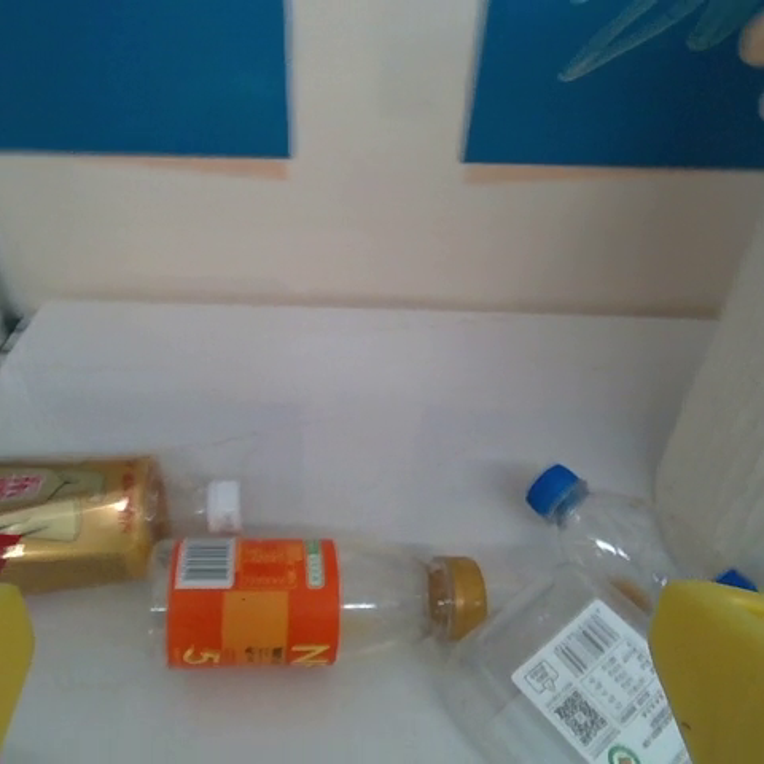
> Suppose the wrist-camera picture is spun 180 degrees. Of the white label @ (591,683) or the blue cap @ (556,481), which ends up closer to the image's bottom?
the blue cap
> Sweeping your gaze down the frame from its upper edge, which would you notice first, the blue cap @ (556,481) or the red label @ (252,600)?
the blue cap
> If a cover slid in from the right edge of the image, would the blue cap @ (556,481) be hidden after or before the red label @ (252,600)?
before
> If this photo were mirrored by mistake, on which side of the red label @ (252,600) would the white label @ (591,683) appear, right or left?
left
> Suppose the white label @ (591,683) and a cup placed at the exact middle of the image trade positions. Which way does the cup travel, left or right?
right
